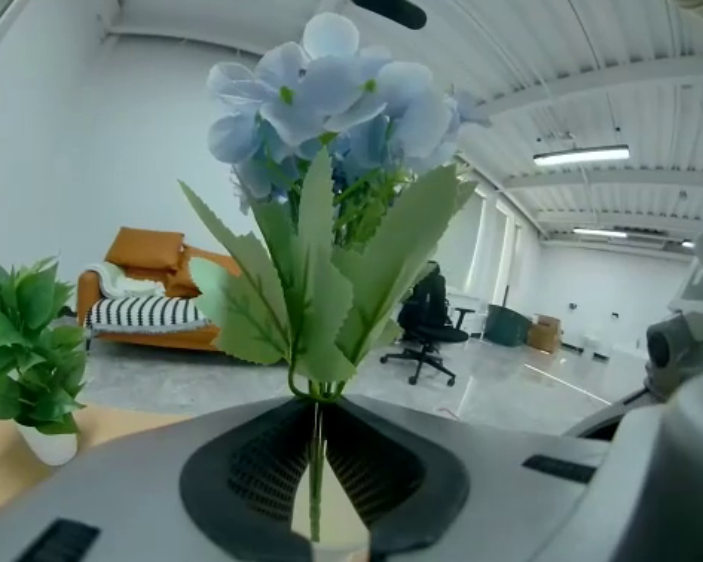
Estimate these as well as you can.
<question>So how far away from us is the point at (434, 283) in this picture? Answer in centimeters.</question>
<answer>I'd say 221.3 cm.</answer>
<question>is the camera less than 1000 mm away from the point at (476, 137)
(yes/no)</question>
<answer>no</answer>
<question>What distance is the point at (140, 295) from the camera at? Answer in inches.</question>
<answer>43.3 in from the camera.</answer>
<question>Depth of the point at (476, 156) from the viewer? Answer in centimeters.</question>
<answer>Its depth is about 298.8 cm.</answer>
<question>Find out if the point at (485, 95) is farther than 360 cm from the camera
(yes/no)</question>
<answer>no</answer>
